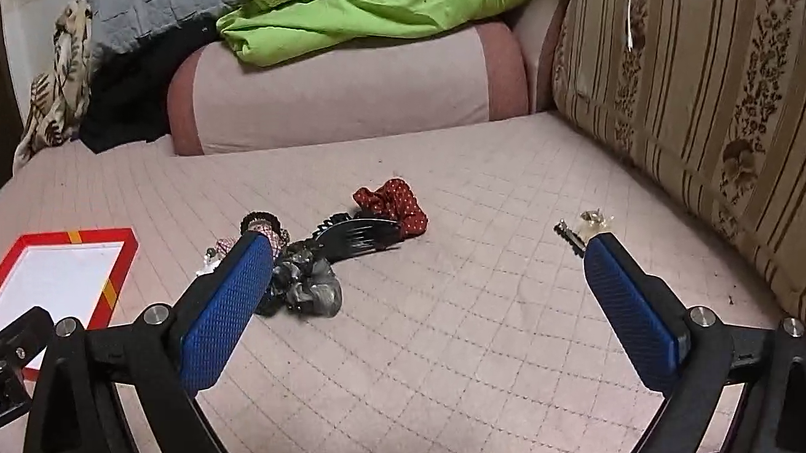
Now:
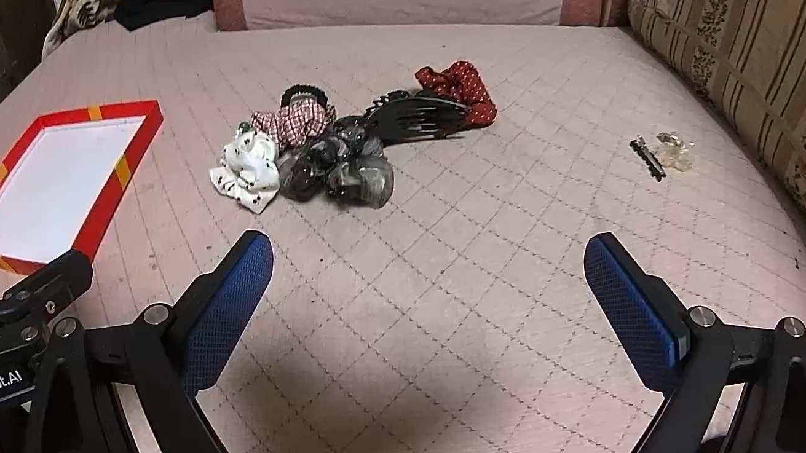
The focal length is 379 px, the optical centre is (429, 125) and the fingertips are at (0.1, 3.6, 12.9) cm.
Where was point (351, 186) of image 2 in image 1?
[305, 302]
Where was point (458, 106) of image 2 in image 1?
[392, 222]
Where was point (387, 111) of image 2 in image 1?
[331, 234]
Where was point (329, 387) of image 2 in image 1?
out of view
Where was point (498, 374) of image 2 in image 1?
[444, 439]
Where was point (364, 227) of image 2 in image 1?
[321, 334]
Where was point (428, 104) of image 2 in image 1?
[366, 223]
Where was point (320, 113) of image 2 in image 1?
[275, 239]
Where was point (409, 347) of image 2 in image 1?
[367, 425]
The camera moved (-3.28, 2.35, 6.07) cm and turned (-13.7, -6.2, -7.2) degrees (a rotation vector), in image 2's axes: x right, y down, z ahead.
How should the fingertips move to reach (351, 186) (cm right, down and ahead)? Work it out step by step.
Same point in image 1: (305, 302)
Lens distortion: too large to triangulate
Estimated depth ~ 29.8 cm
Right of the camera ~ -6.3 cm
Down from the camera ~ 5.0 cm
From the fingertips = (right, down, depth) - fingertips = (-6.3, 5.0, 29.8) - (0.1, 3.6, 12.9) = (-6.4, 1.4, 16.9) cm
If I closed now, would that point be between the fingertips? no
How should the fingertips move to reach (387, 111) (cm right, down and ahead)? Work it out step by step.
Same point in image 1: (331, 234)
Lens distortion: too large to triangulate
Estimated depth ~ 36.3 cm
Right of the camera = (x - centre x) * depth / focal length = (387 - 429) * 36.3 / 379 = -4.0 cm
Down from the camera = (y - centre y) * depth / focal length = (111 - 125) * 36.3 / 379 = -1.3 cm
From the fingertips = (right, down, depth) - fingertips = (-4.0, -1.3, 36.3) - (0.1, 3.6, 12.9) = (-4.1, -4.9, 23.4) cm
If I closed now, would that point be between the fingertips? no
